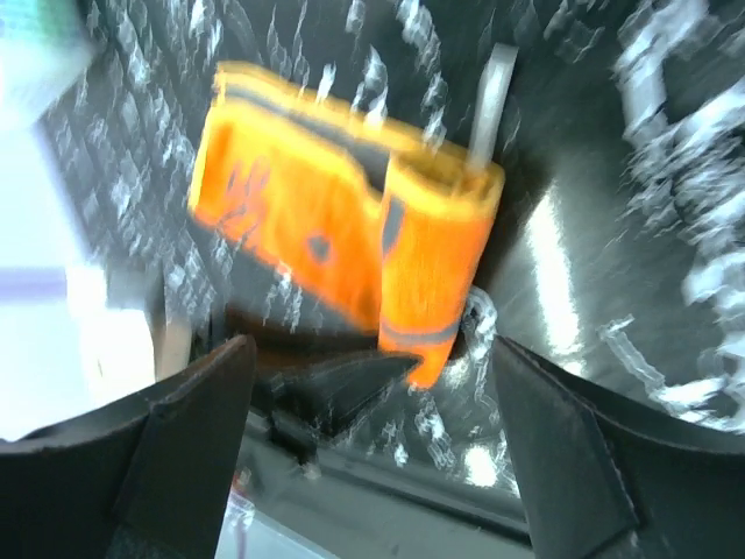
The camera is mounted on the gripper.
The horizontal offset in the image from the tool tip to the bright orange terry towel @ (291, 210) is 64 mm to the left.
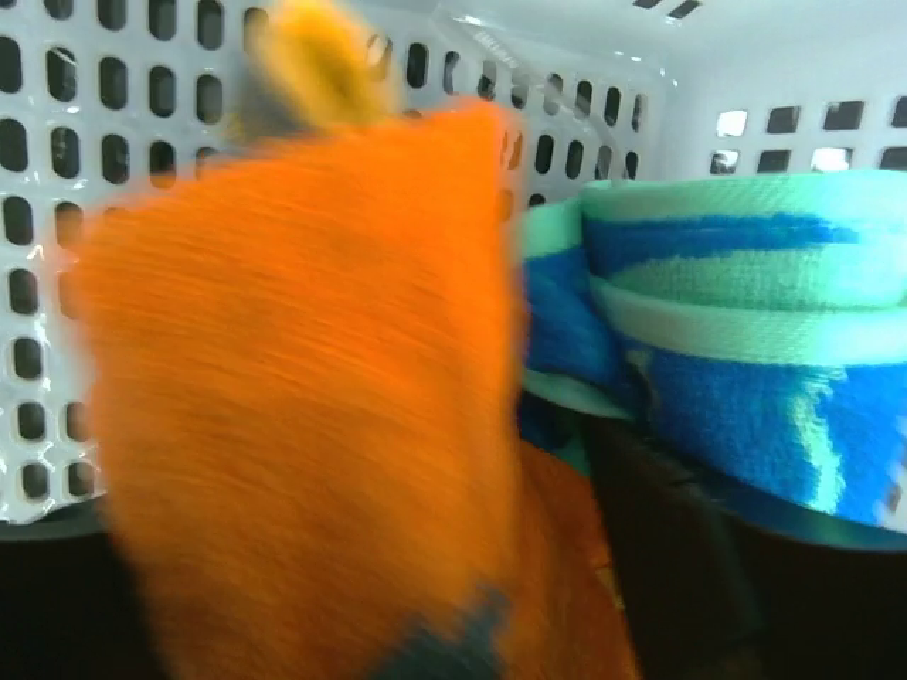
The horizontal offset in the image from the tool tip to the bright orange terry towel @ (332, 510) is 15 mm to the left.
